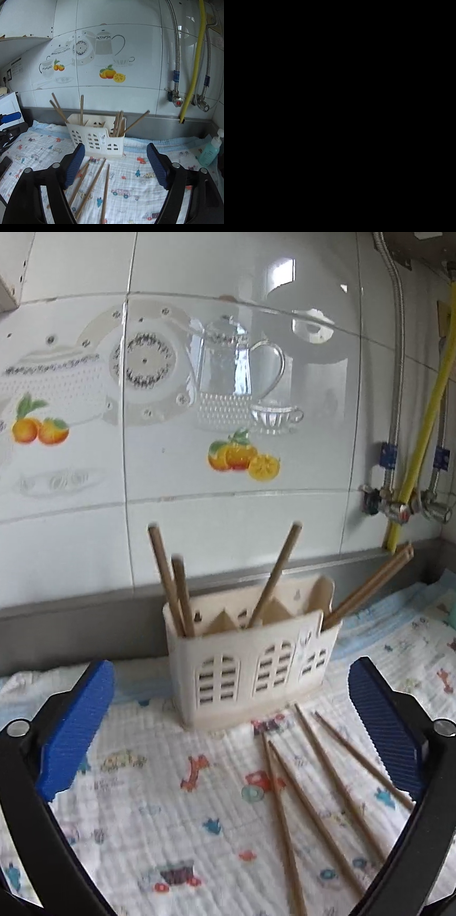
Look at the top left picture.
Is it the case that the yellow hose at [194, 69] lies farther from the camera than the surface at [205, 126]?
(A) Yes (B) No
B

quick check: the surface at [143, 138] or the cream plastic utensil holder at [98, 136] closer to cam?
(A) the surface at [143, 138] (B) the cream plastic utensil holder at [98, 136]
B

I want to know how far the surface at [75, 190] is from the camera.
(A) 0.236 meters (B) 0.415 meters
A

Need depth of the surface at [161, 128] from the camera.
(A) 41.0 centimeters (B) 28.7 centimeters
A

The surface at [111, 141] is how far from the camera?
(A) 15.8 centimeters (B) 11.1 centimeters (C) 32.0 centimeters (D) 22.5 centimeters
C

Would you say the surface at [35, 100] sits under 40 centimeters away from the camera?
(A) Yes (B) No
B

